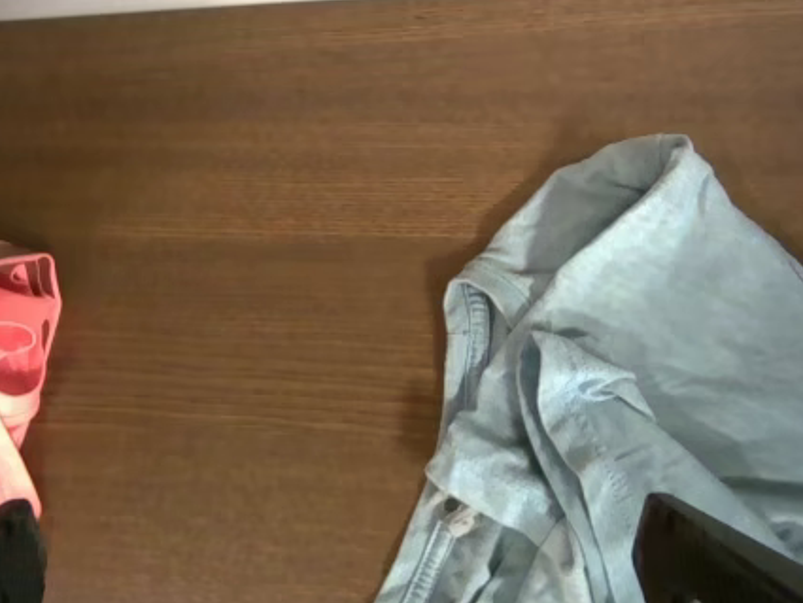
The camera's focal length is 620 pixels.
Along where the gripper points, the separation between its tips and the collar @ x=482, y=331 is 8 in.
To center on the collar @ x=482, y=331, the arm must translate right.
